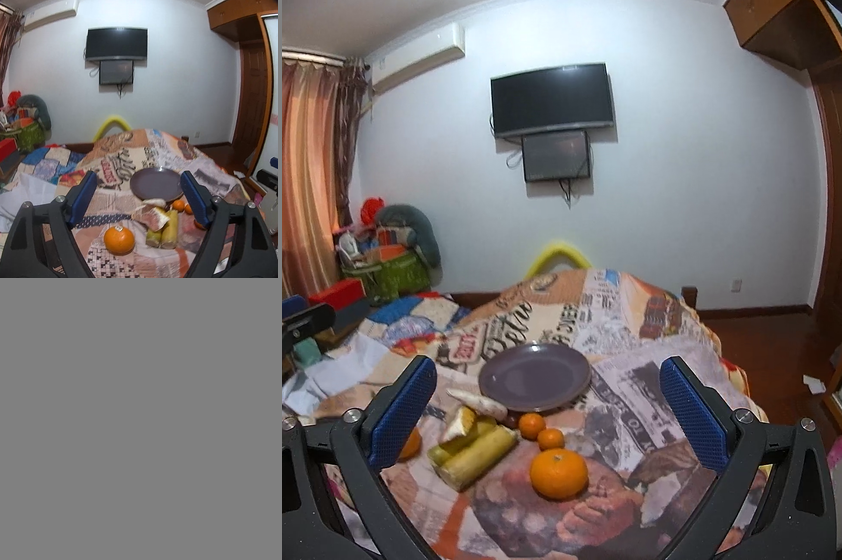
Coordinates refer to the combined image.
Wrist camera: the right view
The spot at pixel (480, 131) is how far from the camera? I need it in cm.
150.6 cm
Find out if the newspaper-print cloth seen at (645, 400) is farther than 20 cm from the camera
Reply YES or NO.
YES
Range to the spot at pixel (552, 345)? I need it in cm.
52.2 cm
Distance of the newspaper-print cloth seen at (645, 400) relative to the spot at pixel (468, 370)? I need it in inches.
12.6 in
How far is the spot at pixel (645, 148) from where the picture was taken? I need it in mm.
1424 mm
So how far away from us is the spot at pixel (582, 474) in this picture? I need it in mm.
225 mm
